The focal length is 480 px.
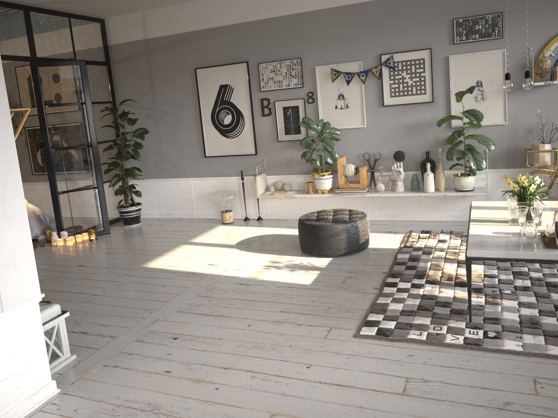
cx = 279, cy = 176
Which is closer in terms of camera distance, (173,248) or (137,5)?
(173,248)

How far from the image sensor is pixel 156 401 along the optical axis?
2.60 m

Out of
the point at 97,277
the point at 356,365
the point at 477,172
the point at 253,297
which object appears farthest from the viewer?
the point at 477,172

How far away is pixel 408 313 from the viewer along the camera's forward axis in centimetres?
332

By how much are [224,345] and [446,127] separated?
12.1ft

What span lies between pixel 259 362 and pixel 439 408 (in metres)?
1.06

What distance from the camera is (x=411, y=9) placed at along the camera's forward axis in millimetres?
5459

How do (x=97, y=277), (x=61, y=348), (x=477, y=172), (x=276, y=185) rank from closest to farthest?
(x=61, y=348) → (x=97, y=277) → (x=477, y=172) → (x=276, y=185)

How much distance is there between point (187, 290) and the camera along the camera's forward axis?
4.18 metres

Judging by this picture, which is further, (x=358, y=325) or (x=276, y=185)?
(x=276, y=185)

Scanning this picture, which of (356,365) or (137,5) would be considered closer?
(356,365)

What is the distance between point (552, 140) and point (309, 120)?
2.63 m

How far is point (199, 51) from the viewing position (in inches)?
259

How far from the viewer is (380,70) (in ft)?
18.6

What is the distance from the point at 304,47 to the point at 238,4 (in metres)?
1.08

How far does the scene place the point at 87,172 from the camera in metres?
6.32

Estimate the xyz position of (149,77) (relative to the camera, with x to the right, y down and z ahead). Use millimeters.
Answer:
(-1879, -1426, 6971)

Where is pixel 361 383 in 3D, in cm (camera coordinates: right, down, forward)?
(44, 112, 259)

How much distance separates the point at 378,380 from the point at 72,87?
5.25 meters

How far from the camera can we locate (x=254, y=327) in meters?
3.37

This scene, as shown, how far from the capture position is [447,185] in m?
5.63

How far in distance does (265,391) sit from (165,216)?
4.97m

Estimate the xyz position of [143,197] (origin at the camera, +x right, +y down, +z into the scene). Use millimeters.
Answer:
(-2072, 325, 7376)
